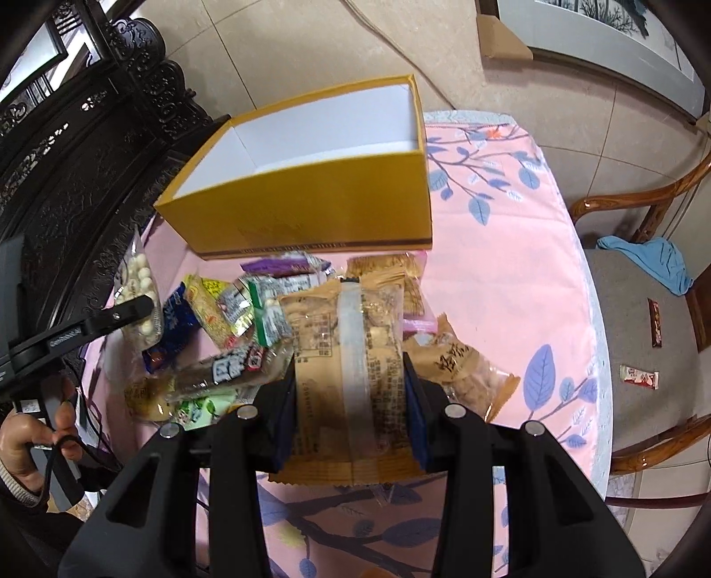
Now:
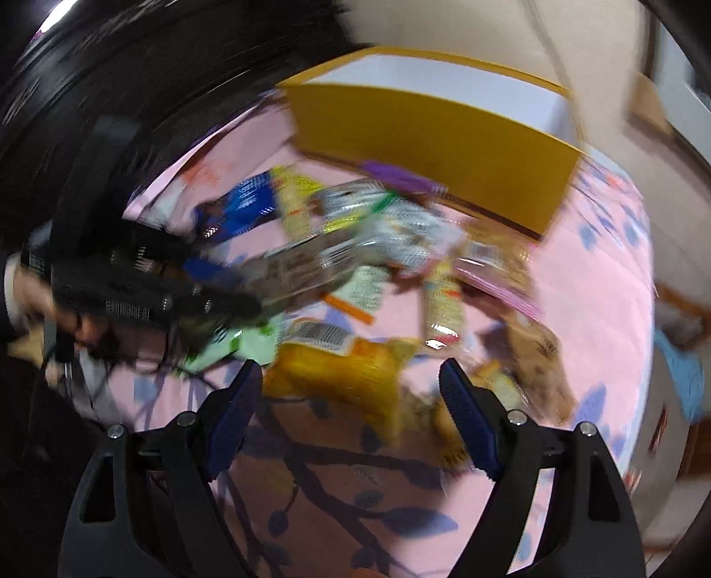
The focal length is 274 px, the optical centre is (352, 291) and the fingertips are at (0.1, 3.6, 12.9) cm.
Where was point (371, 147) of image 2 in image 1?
[247, 234]
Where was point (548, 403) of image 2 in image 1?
[474, 405]
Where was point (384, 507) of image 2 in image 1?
[379, 530]
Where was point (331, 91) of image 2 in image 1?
[192, 200]
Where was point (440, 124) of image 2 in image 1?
[287, 193]
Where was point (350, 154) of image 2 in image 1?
[236, 244]
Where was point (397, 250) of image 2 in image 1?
[284, 327]
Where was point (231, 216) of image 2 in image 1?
[167, 339]
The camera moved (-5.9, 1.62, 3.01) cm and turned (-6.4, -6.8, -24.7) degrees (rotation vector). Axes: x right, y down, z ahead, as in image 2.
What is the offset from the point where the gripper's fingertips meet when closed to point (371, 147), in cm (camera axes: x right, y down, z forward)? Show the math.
Match in image 1: (247, 234)
Lens distortion: too large to triangulate
Depth ≈ 25.6 cm
Right of the camera ≈ 1.9 cm
Down from the camera ≈ -14.9 cm
Offset = (right, down, depth) − fingertips = (1.9, -14.9, 25.6) − (0.1, 3.6, 12.9) = (1.8, -18.5, 12.7) cm
Between the fingers? no
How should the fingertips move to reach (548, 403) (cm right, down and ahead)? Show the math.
Match in image 1: (474, 405)
Lens distortion: too large to triangulate
Depth ≈ 14.1 cm
Right of the camera ≈ 13.4 cm
Down from the camera ≈ 7.7 cm
Offset = (right, down, depth) − fingertips = (13.4, 7.7, 14.1) − (0.1, 3.6, 12.9) = (13.3, 4.1, 1.2) cm
Between the fingers? no
